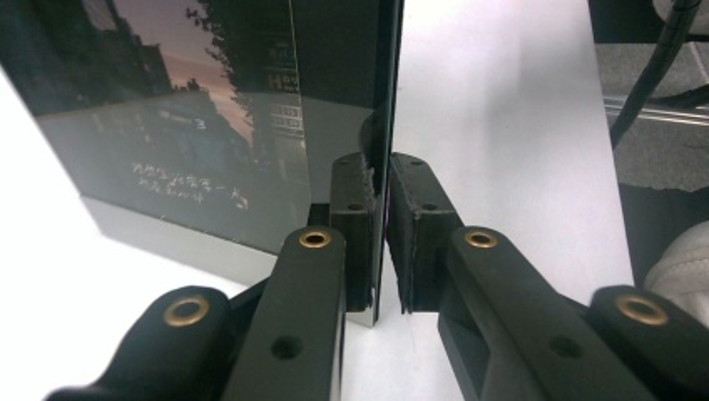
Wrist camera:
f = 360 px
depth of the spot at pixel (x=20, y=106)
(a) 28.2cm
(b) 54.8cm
a
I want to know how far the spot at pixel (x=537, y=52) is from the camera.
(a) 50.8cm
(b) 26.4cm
b
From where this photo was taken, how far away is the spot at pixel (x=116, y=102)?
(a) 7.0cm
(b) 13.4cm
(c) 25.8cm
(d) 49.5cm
b
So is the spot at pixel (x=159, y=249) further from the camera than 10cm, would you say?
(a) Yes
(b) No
a
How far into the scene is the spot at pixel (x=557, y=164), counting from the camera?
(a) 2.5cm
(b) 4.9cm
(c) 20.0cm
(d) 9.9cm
c
